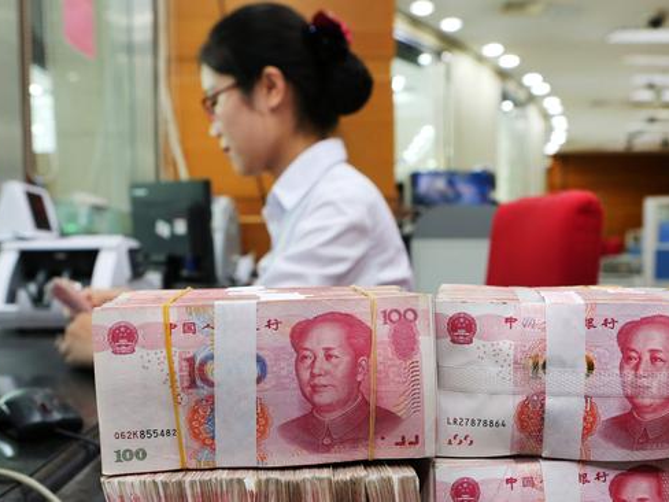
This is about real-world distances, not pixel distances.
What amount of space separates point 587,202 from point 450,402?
0.78m

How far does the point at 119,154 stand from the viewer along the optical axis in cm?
289

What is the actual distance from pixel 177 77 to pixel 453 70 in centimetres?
412

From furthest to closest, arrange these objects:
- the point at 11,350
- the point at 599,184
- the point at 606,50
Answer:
1. the point at 599,184
2. the point at 606,50
3. the point at 11,350

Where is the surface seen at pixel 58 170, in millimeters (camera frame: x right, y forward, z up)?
(-1052, 2215, 306)

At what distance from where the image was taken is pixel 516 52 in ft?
21.5

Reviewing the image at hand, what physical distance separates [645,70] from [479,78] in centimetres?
208

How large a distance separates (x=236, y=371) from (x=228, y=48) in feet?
3.20

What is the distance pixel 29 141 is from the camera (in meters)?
1.97

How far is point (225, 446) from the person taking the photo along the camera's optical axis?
44 centimetres

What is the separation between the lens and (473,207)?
2950mm

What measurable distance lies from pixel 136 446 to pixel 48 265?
1.45 metres

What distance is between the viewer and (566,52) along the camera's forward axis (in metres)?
6.47

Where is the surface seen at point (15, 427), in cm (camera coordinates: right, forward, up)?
(-38, 69, -21)

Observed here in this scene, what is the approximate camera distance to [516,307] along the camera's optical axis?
45 centimetres

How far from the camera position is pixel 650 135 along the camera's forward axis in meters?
11.1

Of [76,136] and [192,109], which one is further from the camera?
[192,109]

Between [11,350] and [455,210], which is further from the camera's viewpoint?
[455,210]

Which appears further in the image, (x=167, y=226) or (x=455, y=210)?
(x=455, y=210)

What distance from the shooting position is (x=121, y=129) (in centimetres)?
291

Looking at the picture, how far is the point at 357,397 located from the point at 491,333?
0.38 ft

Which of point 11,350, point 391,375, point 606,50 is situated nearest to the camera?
point 391,375

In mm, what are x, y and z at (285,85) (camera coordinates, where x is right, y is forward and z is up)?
(-104, 1241, 354)
